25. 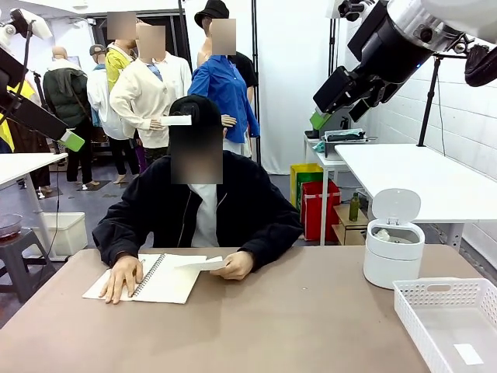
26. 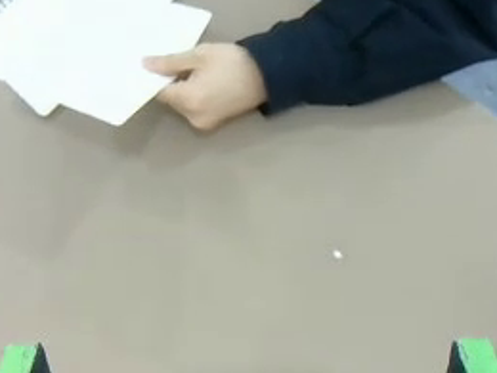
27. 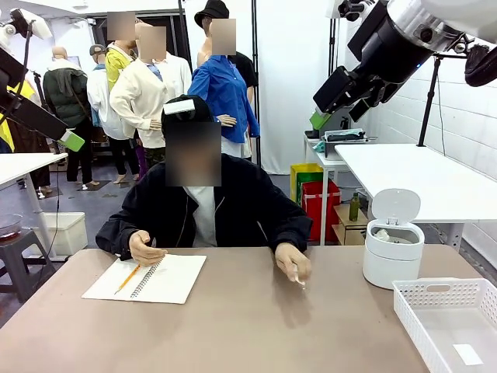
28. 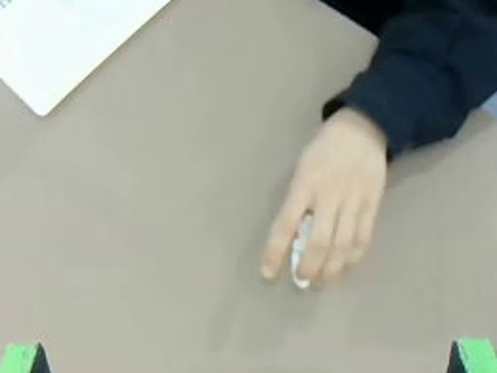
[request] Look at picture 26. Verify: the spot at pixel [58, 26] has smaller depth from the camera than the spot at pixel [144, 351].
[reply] nope
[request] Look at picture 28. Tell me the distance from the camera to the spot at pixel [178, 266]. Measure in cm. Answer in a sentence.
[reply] As far as I can tell, the spot at pixel [178, 266] is 62 cm from the camera.
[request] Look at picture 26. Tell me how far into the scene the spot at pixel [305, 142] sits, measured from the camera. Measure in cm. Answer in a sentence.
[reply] The estimated depth of the spot at pixel [305, 142] from the camera is 65 cm.
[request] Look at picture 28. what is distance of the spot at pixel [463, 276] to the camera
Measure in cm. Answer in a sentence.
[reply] Relative to the camera, the spot at pixel [463, 276] sits at a depth of 61 cm.
